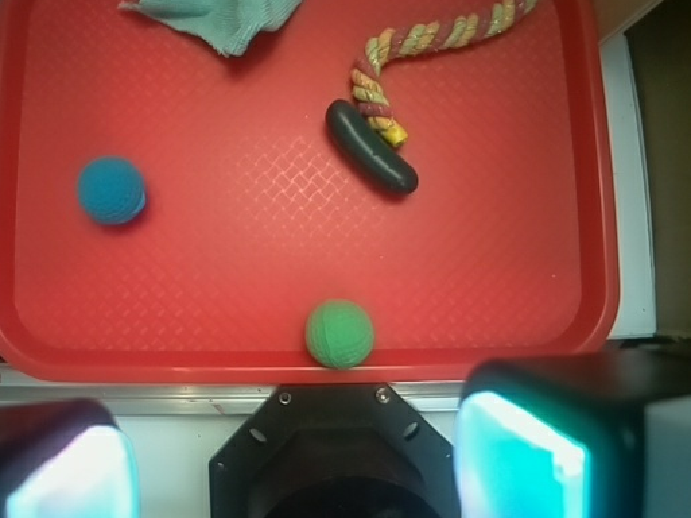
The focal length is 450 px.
Sweeping a ruler's edge bottom-to-top across the picture, which object does it meet first, the blue ball at column 109, row 190 or the pale green ball at column 338, row 333?
the pale green ball
If the wrist rolled 180 degrees so the camera is upside down, would the blue ball at column 109, row 190 show up to the right or left of the pale green ball at column 338, row 333?
right
If the photo were cut vertically halfway between the blue ball at column 109, row 190 and the pale green ball at column 338, row 333, would the pale green ball at column 338, row 333 be on the right or left piece?
right
